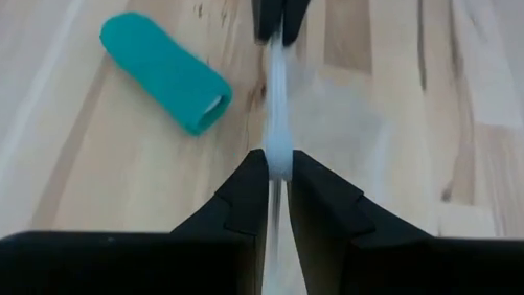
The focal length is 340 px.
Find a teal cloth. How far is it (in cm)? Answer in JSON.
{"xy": [178, 80], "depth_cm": 24.1}
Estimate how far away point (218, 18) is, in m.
0.312
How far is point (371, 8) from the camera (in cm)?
33.4
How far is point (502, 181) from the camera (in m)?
0.265
